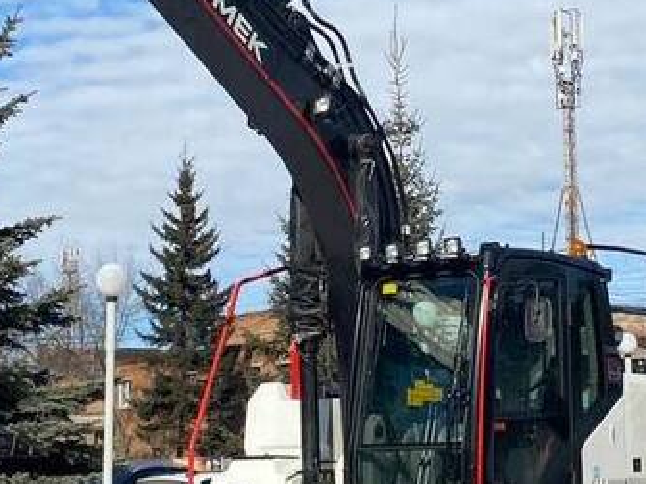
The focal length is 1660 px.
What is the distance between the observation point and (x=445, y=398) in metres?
9.99

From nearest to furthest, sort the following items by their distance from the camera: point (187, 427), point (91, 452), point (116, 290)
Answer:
point (116, 290) → point (91, 452) → point (187, 427)

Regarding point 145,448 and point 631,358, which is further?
point 145,448

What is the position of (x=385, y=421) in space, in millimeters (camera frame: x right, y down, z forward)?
(385, 1103, 10201)

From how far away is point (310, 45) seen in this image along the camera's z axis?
37.3 ft

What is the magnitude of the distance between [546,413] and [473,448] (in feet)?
2.70

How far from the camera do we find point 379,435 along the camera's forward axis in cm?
1019

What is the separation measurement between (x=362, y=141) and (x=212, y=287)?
3471cm

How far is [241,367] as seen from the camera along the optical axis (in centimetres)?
3900

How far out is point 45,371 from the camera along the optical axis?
62.3ft

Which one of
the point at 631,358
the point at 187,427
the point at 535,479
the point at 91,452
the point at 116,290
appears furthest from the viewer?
the point at 187,427

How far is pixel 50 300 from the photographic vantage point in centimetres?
1877

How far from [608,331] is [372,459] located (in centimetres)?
195

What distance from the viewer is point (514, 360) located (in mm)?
10125

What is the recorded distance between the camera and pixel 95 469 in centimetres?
1848

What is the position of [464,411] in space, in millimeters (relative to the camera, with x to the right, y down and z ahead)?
(839, 1010, 9840)

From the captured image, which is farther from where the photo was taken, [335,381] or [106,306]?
[106,306]

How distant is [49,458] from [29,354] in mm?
1755

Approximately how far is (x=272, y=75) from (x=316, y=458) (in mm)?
2571

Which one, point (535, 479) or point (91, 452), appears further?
point (91, 452)

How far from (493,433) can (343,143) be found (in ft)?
8.58

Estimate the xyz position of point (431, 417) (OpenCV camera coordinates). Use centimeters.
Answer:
(66, 106, 1003)

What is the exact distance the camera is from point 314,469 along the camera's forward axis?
11097mm
